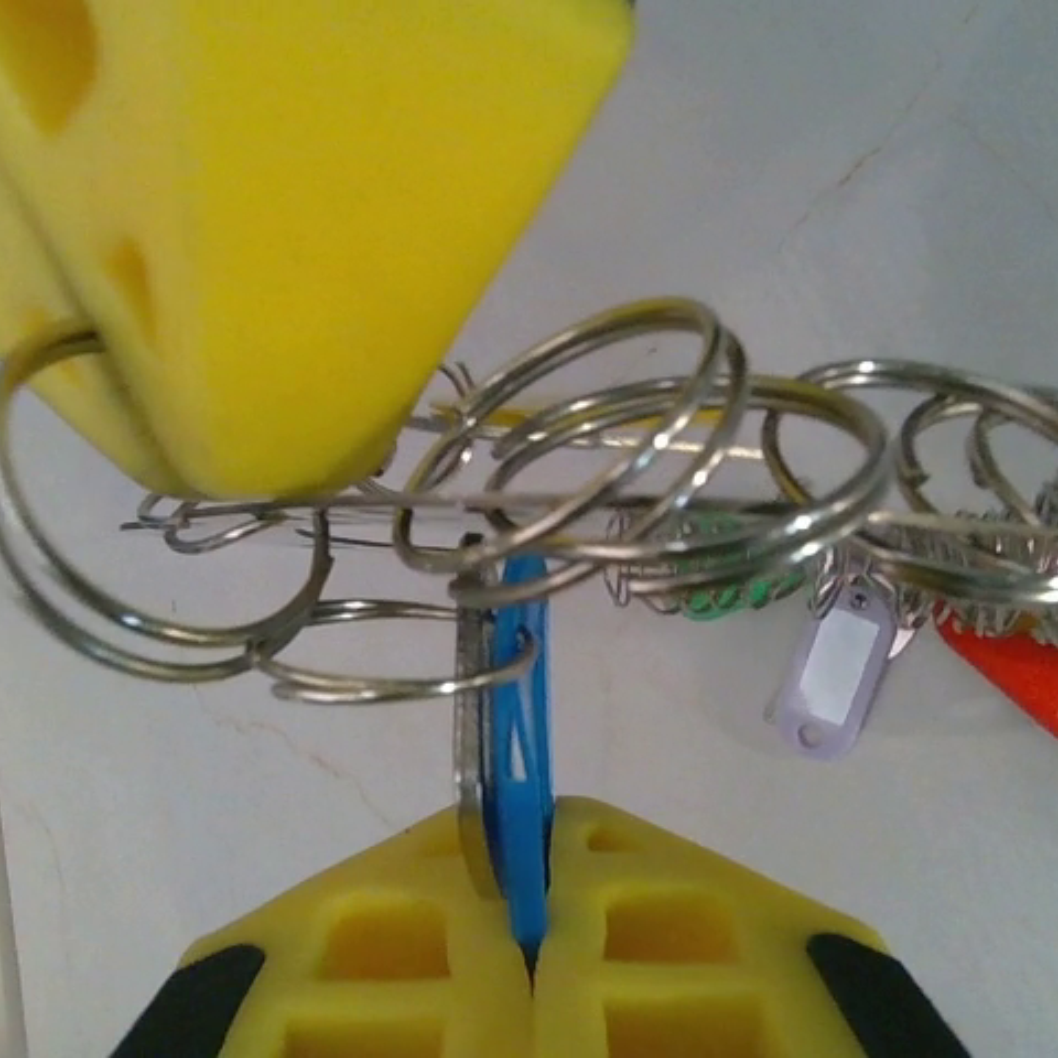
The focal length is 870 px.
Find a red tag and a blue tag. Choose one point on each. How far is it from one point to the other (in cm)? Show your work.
Red tag: pixel (1043, 686), depth ≈ 19.6 cm
Blue tag: pixel (523, 827), depth ≈ 6.7 cm
Difference across the image ≈ 11.9 cm
Depth difference = 19.6 − 6.7 = 12.9 cm
Distance = √(difference across the image² + depth difference²) = √(11.9² + 12.9²) = 17.6 cm
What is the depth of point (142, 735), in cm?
44.2
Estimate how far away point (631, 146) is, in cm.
28.5
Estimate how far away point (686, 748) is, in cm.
25.7
